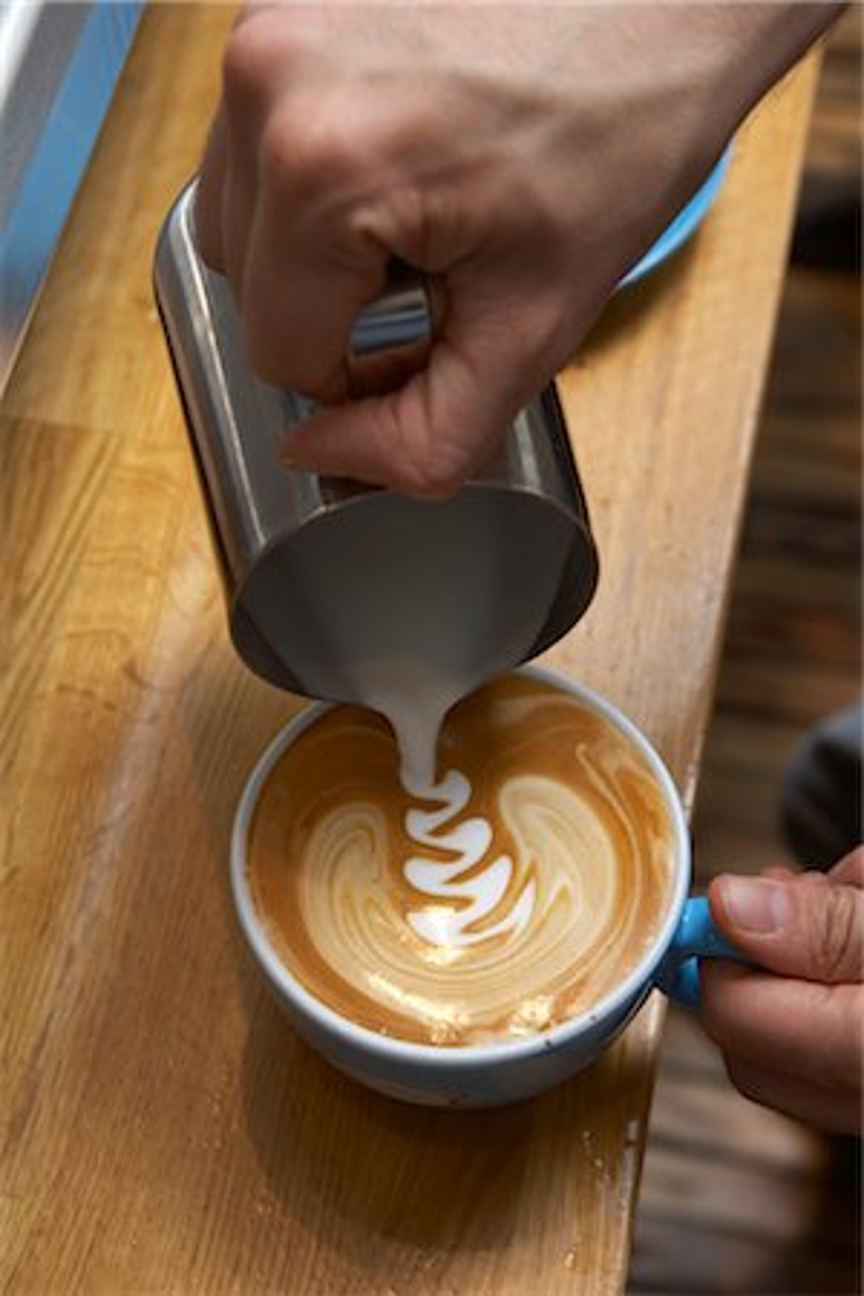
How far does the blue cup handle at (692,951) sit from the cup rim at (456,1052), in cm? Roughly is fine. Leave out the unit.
6
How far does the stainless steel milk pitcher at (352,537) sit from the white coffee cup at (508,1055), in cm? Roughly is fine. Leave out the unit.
13
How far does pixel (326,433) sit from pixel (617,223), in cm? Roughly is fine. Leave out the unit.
8
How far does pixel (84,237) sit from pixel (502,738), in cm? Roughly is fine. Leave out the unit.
22
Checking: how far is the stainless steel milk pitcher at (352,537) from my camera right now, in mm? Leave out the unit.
668
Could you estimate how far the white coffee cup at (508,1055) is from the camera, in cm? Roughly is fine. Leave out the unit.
62
